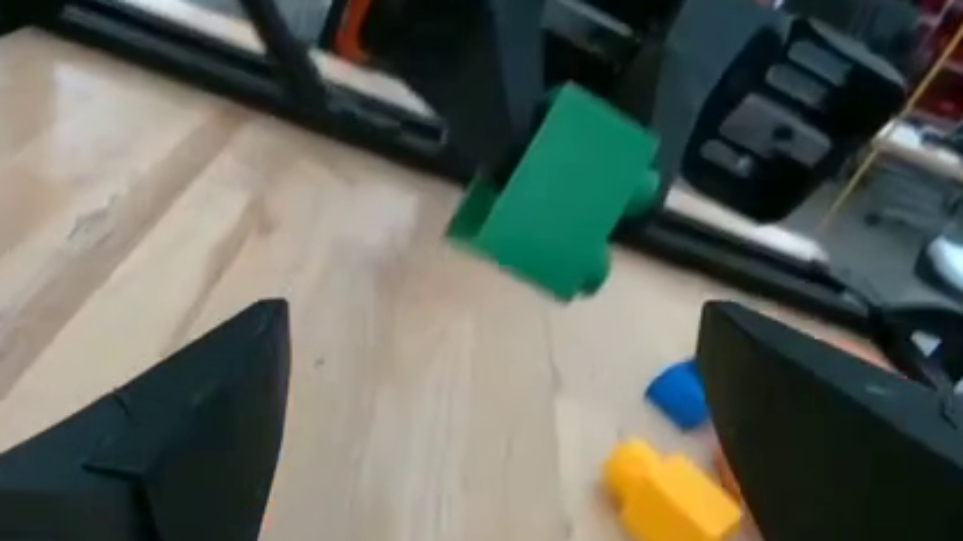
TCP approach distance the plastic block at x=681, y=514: 6 inches.
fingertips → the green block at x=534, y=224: 1 inch.
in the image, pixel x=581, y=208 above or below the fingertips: Above.
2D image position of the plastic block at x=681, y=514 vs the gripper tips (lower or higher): Lower.
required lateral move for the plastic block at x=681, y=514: Right.
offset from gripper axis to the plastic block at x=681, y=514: It's 4 inches to the right and 7 inches down.
